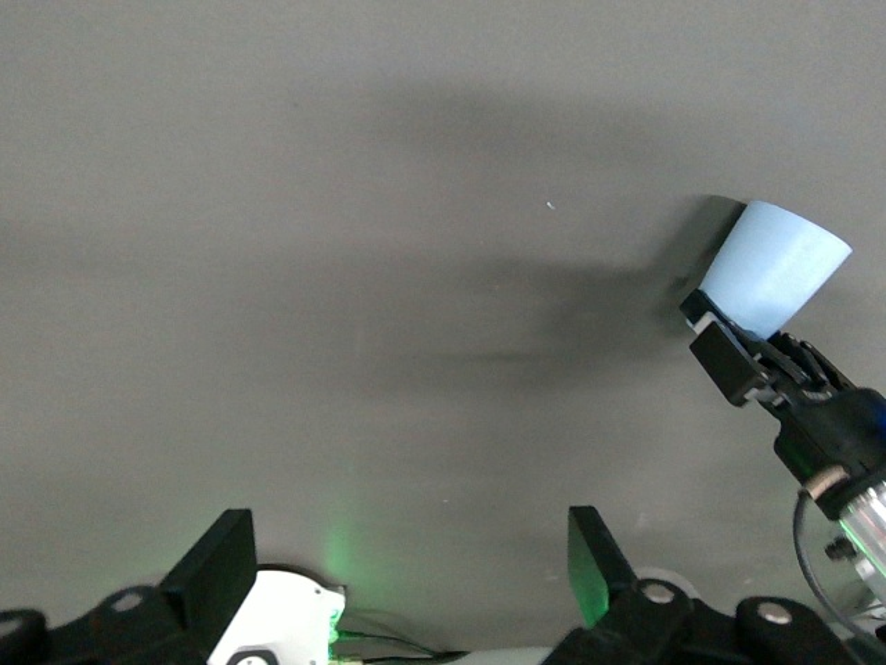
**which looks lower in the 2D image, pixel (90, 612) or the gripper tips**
pixel (90, 612)

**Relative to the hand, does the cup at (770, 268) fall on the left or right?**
right

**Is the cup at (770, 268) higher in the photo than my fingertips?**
yes

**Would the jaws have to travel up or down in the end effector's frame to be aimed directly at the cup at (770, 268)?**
up

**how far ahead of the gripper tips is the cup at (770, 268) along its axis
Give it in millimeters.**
232

